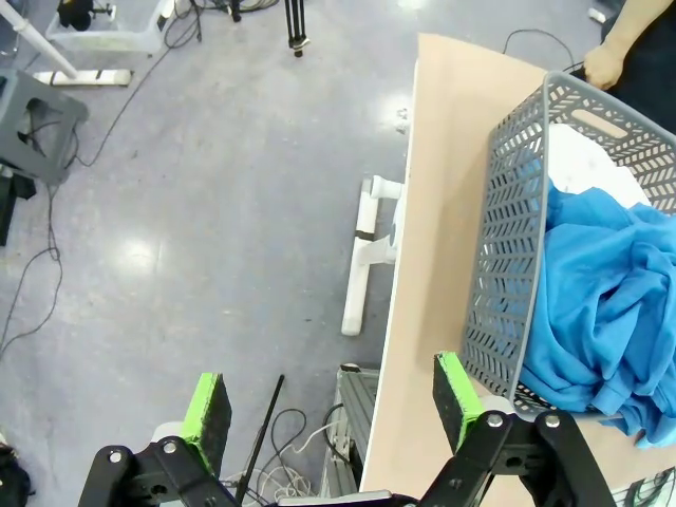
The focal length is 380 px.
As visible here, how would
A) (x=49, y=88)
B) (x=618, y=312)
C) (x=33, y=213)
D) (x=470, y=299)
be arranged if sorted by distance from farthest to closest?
(x=33, y=213), (x=49, y=88), (x=470, y=299), (x=618, y=312)

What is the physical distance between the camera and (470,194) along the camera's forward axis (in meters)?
0.395

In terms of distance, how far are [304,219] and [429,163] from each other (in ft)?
2.918

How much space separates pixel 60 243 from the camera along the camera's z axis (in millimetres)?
1167

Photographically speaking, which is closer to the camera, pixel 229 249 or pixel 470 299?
pixel 470 299

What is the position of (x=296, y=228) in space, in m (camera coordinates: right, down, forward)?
(-0.142, -0.092, 1.253)

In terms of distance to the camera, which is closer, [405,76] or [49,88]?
[49,88]

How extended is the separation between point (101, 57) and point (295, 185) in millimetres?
997

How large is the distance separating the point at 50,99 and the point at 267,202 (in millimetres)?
880

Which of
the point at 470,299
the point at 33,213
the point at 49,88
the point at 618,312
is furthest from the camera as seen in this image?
the point at 33,213

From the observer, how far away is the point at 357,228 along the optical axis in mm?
1240

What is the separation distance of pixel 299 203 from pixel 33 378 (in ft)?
4.292

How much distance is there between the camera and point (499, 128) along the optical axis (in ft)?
1.234

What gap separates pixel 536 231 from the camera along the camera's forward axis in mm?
274

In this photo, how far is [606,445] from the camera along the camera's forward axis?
41.7cm

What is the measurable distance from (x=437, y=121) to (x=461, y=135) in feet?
0.100

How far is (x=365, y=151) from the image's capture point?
1.279m

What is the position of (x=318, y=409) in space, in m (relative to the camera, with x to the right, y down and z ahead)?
(-0.072, 0.526, 1.246)

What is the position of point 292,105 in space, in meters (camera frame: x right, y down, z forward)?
(-0.165, -0.529, 1.259)

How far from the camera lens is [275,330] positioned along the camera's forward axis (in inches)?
48.82

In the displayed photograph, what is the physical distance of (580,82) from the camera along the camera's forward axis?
279 millimetres

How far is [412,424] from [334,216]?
939 millimetres
